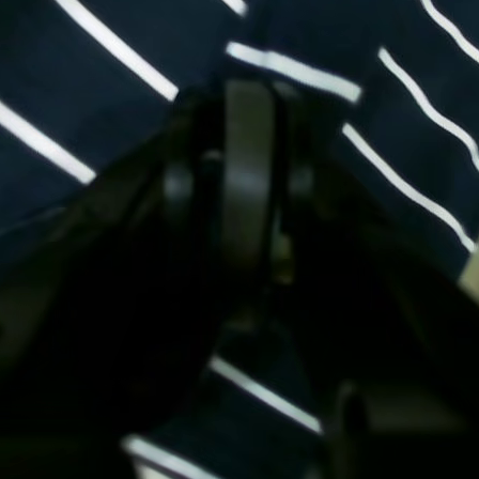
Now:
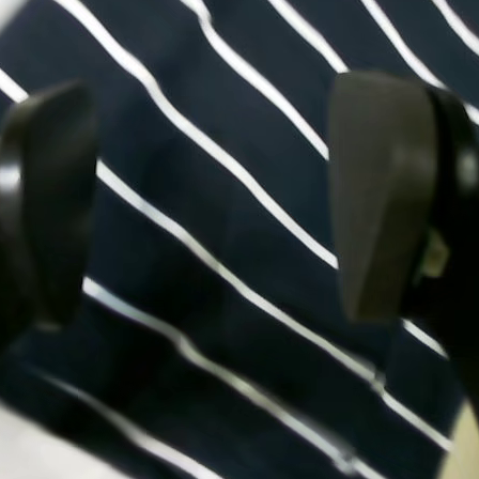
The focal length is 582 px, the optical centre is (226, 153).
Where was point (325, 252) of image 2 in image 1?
hidden
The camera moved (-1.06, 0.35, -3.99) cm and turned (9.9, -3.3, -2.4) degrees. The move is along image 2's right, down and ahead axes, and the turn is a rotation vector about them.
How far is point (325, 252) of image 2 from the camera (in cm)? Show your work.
Match in image 1: hidden, so can't triangulate
Estimated depth: about 21.5 cm
